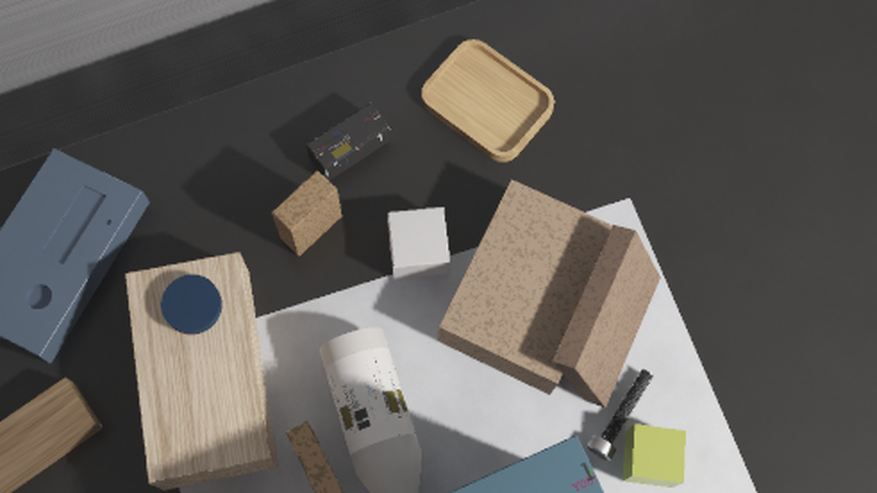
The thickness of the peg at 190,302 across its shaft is 40mm.
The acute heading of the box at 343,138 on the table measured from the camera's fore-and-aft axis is 49 deg.
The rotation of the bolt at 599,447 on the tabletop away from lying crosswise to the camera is 56 deg.
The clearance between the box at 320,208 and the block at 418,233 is 36mm.
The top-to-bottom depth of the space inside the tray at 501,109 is 8mm.
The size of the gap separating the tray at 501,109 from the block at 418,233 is 64mm.
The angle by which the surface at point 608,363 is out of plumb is 27 deg.
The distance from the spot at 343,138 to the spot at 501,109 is 128mm.
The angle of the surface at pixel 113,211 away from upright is 89 deg.
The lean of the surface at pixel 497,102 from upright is 90 deg.
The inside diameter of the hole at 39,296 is 18mm.
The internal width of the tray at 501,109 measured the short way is 64mm.
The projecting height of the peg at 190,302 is 10mm.
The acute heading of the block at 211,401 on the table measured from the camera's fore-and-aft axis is 16 deg.
